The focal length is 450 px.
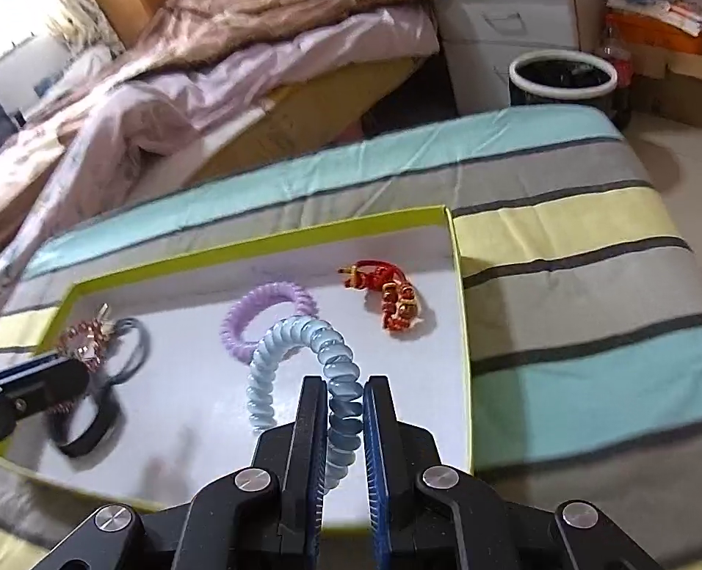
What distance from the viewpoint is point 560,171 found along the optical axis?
0.258 metres

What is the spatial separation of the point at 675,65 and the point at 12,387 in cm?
136.6

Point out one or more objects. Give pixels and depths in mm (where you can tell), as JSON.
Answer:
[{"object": "striped bedcover", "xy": [587, 300], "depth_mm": 194}, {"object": "light blue spiral hair tie", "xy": [304, 366]}, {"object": "black band", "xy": [84, 425]}, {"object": "tray", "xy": [458, 315]}]

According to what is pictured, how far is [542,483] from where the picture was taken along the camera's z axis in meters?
0.148

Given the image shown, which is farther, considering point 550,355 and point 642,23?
point 642,23

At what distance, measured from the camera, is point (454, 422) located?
17.9 centimetres

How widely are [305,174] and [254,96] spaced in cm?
59.9

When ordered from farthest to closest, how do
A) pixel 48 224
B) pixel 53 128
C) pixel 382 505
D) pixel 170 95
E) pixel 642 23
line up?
pixel 53 128
pixel 642 23
pixel 170 95
pixel 48 224
pixel 382 505

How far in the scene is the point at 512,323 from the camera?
20.1 cm

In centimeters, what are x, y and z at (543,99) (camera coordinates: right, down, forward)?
(38.5, -36.8, 78.9)

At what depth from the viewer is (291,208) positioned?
0.318 meters

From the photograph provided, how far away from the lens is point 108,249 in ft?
1.232

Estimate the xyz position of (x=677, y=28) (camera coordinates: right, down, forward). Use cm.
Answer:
(84.2, -64.9, 78.8)

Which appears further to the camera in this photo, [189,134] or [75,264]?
[189,134]

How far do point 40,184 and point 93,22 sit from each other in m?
2.081

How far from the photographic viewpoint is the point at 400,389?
198 millimetres

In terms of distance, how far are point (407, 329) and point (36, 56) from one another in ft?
9.869

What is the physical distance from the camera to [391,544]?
0.219ft
